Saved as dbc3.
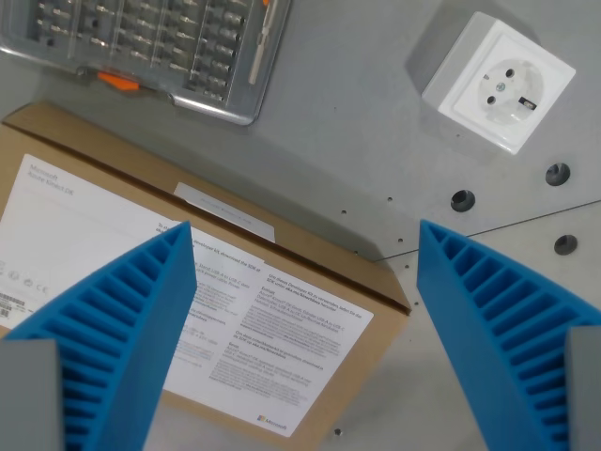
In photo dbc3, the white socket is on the right.
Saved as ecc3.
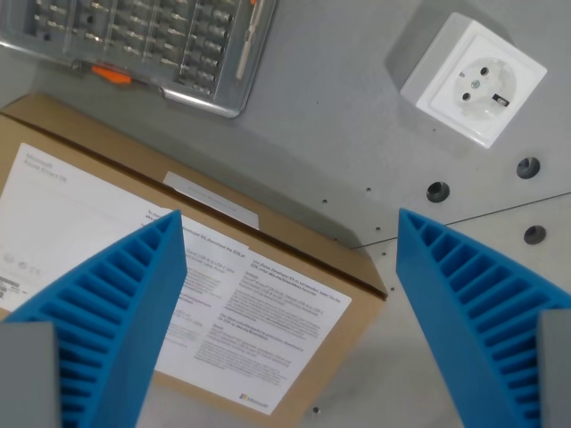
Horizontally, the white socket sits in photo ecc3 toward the right.
